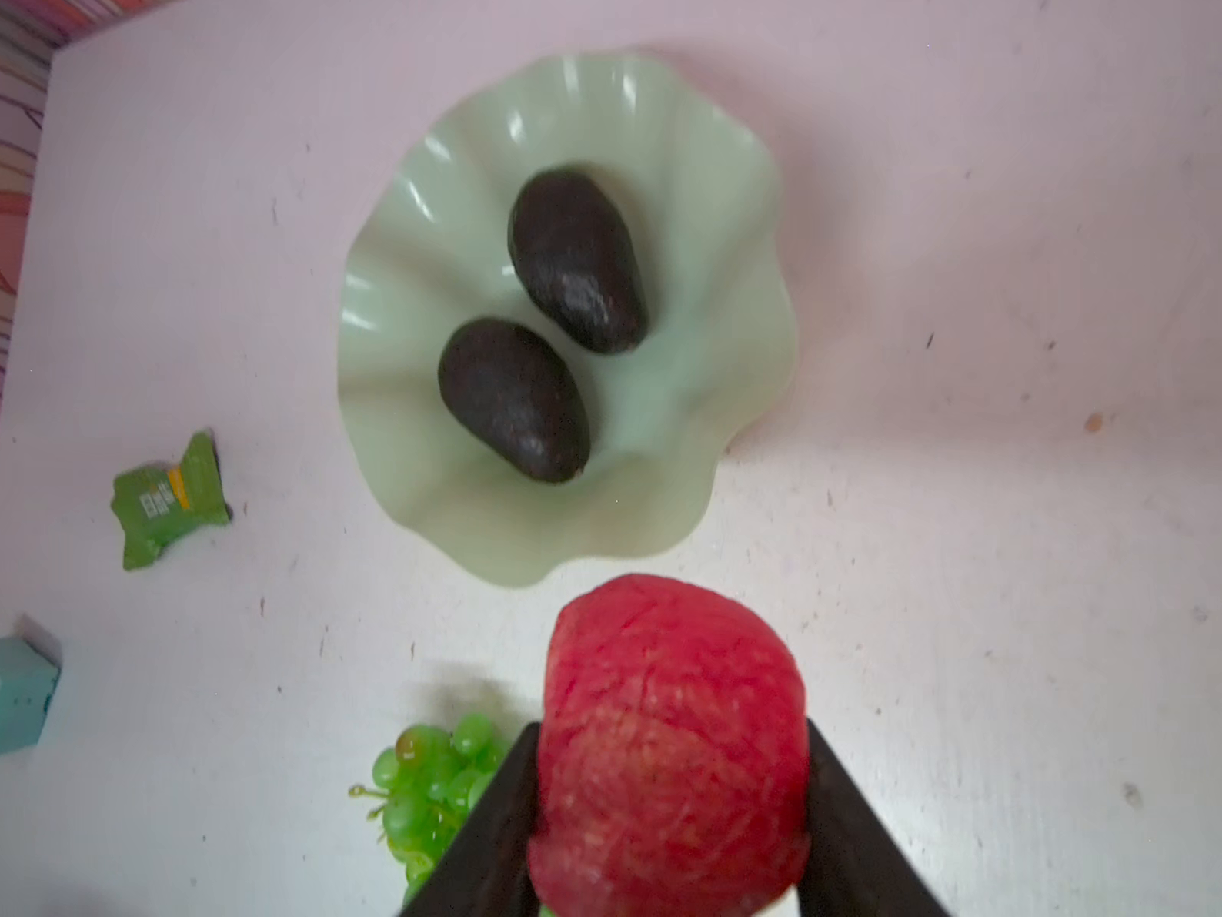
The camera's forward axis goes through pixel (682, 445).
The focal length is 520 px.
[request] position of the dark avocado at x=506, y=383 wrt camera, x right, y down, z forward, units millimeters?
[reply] (-72, -30, 239)
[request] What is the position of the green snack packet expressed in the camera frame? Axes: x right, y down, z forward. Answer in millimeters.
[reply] (-332, 29, 347)
